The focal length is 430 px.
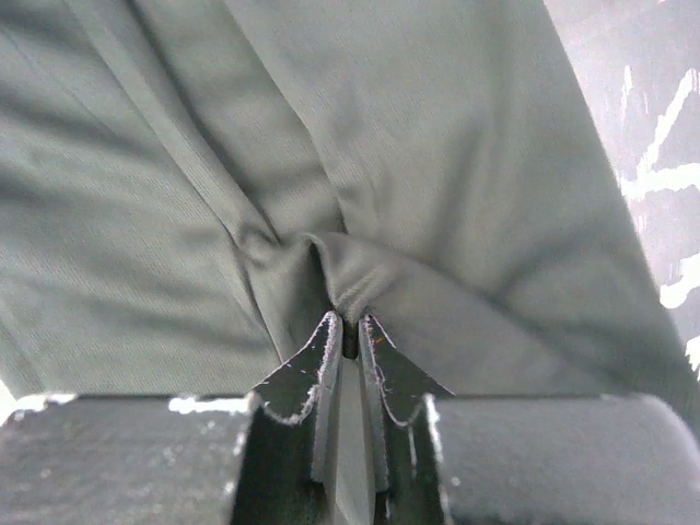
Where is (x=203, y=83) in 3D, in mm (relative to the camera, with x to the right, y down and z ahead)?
(-51, -63, 146)

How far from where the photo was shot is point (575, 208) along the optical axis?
14.4cm

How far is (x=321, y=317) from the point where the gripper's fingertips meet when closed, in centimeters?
1.1

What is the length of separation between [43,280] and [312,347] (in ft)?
0.328

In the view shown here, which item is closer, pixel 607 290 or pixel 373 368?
pixel 373 368

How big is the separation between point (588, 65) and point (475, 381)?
11.8 centimetres

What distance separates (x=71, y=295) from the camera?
0.144 m

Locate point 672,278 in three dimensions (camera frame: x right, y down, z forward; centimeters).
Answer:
(12.0, 0.4, 16.0)

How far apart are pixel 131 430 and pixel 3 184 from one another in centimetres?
15.1

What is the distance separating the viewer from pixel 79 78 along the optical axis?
14.0 centimetres

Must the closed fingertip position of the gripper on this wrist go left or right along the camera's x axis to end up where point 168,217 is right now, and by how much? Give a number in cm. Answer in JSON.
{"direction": "left", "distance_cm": 6.1}

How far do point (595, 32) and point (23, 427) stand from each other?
0.598 feet

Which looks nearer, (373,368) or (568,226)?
(373,368)

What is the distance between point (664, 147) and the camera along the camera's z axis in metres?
0.152

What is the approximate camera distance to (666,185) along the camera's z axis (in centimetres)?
15.4

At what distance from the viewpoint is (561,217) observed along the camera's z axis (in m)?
0.145

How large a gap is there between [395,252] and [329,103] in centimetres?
5.4

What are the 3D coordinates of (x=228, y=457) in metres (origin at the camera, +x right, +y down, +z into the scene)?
(-0.012, 0.018, 0.040)

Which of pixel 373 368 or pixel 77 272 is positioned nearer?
pixel 373 368

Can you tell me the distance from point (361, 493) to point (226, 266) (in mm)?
100

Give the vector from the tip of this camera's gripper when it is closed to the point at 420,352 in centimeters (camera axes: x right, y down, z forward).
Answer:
(2.5, 1.1, 0.4)

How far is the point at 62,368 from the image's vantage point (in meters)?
0.148

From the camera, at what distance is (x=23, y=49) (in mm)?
137

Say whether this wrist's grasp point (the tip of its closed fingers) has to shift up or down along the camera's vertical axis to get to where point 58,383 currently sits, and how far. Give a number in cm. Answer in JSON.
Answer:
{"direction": "down", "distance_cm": 2.2}

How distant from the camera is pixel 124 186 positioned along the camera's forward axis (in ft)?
0.466
